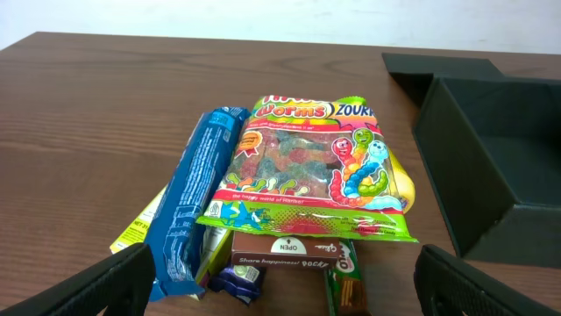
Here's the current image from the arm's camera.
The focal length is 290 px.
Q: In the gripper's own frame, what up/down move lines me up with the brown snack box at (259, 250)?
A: Down by 6.7 centimeters.
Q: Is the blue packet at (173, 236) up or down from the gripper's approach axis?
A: Down.
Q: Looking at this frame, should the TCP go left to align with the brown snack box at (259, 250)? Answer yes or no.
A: Yes.
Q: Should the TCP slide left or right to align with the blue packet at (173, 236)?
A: Left.
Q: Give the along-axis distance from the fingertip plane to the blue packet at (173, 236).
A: 7.1 centimeters.
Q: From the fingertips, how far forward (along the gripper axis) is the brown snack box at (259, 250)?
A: 7.4 centimeters.
